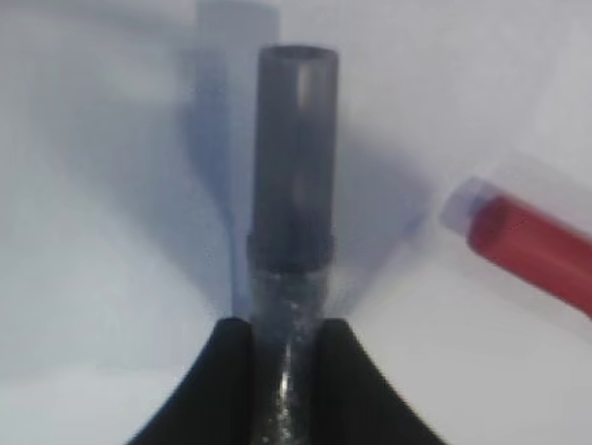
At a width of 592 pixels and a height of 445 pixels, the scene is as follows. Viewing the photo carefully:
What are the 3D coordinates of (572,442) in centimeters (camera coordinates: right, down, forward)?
(6.1, 4.8, 15.3)

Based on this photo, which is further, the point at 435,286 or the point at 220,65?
the point at 435,286

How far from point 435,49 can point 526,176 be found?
0.098 feet

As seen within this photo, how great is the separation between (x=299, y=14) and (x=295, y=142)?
0.021 metres

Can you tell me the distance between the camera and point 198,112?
109 millimetres

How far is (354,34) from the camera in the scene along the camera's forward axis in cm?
10.6

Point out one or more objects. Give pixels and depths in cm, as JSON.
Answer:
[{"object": "silver glitter glue tube", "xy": [295, 160], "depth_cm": 10.2}, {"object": "red glue tube", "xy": [566, 261], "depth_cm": 11.9}]

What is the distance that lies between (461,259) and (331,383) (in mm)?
44

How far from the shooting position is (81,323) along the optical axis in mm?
126

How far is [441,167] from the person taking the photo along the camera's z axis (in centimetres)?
11.9

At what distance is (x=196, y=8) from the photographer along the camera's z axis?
102mm

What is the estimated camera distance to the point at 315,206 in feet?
0.348

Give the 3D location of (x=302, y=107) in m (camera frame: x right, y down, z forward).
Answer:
(0.001, -0.017, 0.099)

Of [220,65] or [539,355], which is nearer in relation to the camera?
[220,65]

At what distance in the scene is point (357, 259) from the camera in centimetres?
12.6

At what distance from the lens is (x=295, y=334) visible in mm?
109

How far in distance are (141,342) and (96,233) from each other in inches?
0.98
